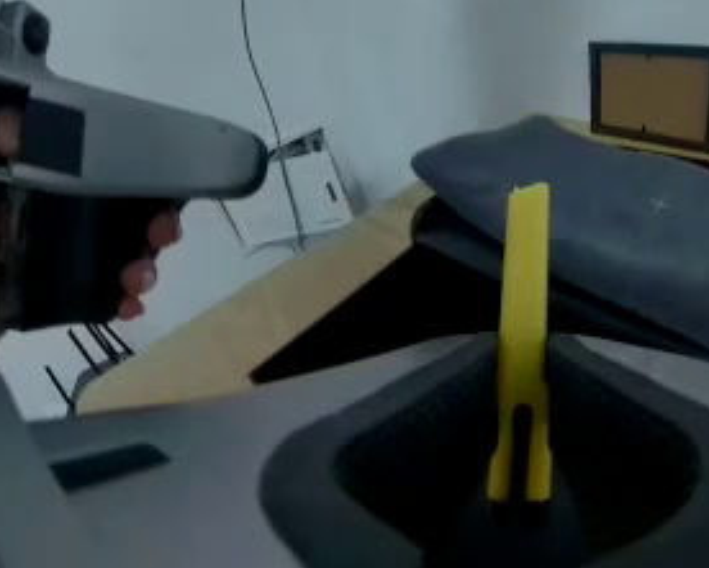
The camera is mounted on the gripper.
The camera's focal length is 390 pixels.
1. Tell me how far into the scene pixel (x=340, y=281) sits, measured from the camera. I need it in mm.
Approximately 350 mm.
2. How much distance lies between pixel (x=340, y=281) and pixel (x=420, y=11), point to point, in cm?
Approximately 46.5 cm.
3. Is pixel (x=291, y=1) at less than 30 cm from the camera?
No.
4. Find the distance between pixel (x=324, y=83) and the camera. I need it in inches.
Approximately 35.1 in.
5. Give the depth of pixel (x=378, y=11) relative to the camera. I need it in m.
Approximately 0.623 m.
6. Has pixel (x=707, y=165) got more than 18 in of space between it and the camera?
No.
